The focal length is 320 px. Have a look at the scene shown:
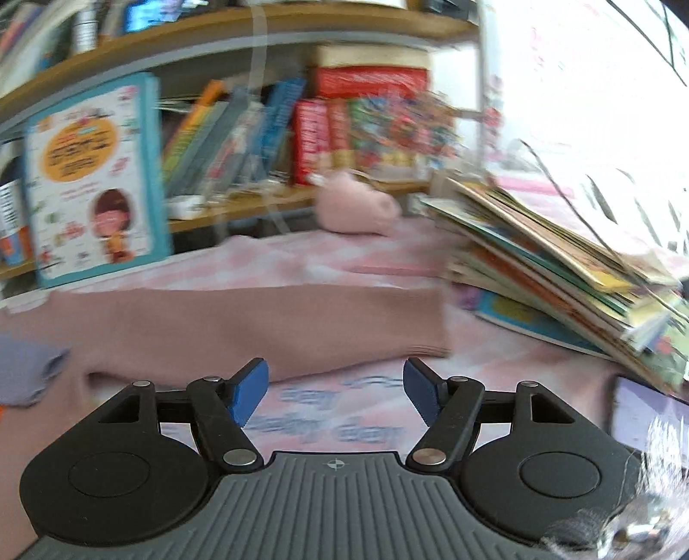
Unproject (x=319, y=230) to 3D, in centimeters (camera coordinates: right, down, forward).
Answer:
(-1.8, -7.8, 44.0)

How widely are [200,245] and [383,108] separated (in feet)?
1.16

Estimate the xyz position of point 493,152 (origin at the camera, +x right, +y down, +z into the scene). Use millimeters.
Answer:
(265, -222, 453)

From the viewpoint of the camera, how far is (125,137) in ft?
1.13

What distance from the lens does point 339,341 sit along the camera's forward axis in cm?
24.5

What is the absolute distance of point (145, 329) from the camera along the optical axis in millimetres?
261

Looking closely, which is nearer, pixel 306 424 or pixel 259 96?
pixel 306 424

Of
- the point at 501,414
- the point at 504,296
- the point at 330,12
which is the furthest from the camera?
the point at 330,12

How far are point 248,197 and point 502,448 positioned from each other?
466mm

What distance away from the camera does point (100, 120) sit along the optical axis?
1.068 ft

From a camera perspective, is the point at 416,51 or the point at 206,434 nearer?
the point at 206,434

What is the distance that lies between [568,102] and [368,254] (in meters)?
1.02

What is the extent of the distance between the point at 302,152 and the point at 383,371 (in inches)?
15.03

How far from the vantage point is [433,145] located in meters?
0.48

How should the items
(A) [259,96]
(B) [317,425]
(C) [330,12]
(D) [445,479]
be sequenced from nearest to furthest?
(D) [445,479]
(B) [317,425]
(C) [330,12]
(A) [259,96]

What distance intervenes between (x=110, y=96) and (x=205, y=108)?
6.01 inches

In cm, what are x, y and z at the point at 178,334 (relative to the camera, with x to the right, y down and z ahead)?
(-13.4, 4.1, 25.6)

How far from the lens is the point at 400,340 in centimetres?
24.1

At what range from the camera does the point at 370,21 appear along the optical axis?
354 mm

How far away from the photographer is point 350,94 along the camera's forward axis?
45.8 cm

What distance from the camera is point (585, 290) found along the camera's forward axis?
0.19 metres

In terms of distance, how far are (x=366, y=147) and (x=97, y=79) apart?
470mm

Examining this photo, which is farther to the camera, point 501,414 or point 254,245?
point 254,245
